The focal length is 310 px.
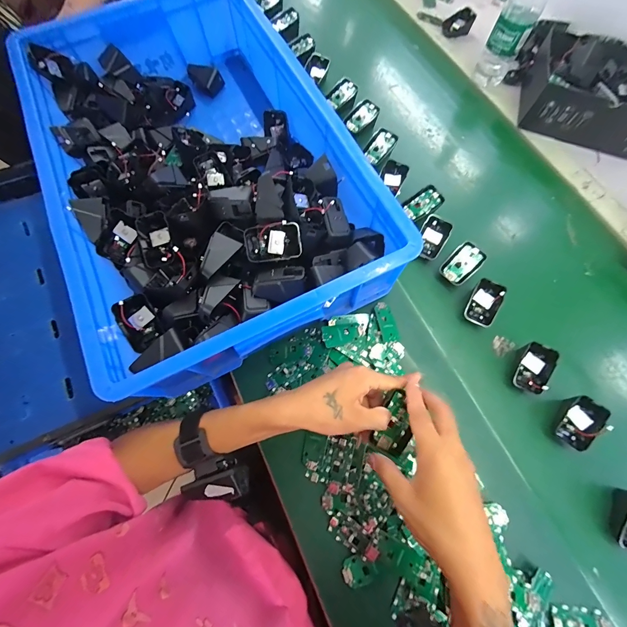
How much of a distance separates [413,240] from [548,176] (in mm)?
443

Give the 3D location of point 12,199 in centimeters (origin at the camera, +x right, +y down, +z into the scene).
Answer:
(-71.4, -27.3, 73.5)

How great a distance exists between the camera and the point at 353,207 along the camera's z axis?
458 millimetres

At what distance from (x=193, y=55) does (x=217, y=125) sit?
0.17 meters

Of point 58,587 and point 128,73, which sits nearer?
point 58,587

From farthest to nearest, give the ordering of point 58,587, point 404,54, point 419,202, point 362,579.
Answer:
point 404,54
point 419,202
point 362,579
point 58,587

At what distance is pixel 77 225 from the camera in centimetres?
41.9

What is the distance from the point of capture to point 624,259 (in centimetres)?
52.5

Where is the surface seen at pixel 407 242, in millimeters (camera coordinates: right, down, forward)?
(111, -85, 367)

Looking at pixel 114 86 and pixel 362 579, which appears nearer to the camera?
pixel 362 579

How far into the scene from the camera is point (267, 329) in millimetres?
353

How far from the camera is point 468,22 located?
708 millimetres

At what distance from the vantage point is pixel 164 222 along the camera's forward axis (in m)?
0.41

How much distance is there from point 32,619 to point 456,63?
1.03 metres

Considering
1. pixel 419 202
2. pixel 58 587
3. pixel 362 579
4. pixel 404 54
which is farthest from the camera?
pixel 404 54

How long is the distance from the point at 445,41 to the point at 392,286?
0.68 metres

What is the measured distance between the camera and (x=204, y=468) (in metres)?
0.34

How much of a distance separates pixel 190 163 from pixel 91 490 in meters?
0.47

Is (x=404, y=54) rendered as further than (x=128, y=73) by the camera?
Yes

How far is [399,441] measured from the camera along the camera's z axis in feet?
1.18

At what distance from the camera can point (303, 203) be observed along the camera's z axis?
1.419 ft

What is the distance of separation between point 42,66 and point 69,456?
63.2cm

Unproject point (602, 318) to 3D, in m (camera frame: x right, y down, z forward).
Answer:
(0.525, 0.007, 0.571)
